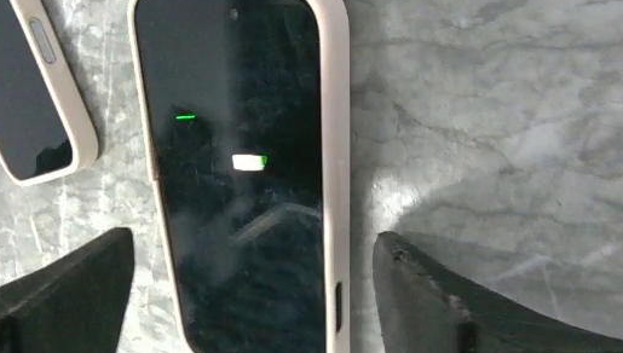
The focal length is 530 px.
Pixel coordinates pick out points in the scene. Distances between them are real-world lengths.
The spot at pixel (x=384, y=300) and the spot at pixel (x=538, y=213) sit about 43 mm from each other.
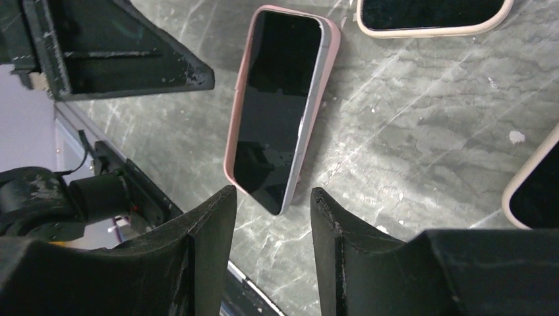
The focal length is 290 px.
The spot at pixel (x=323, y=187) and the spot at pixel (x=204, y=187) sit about 150 mm from each other.
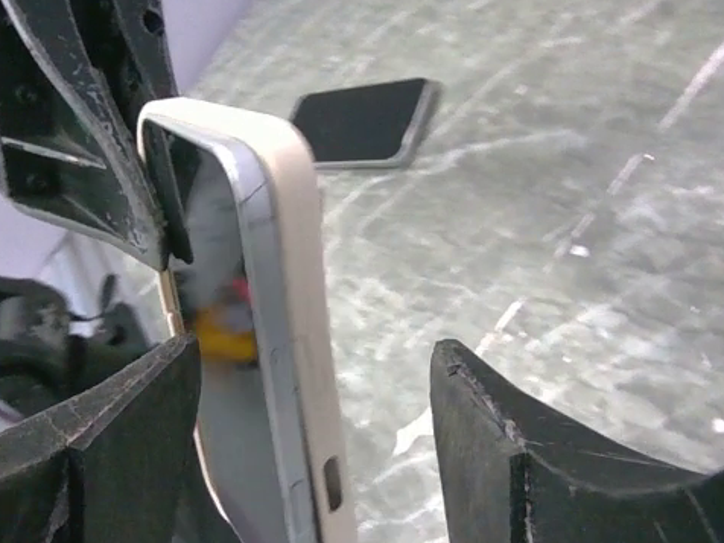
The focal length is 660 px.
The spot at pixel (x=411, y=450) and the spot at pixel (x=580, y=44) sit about 268 mm from each other.
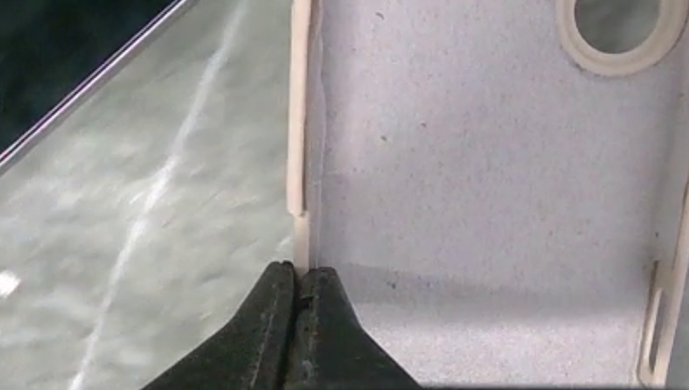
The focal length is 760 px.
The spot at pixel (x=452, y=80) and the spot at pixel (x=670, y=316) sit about 71 mm from each other.
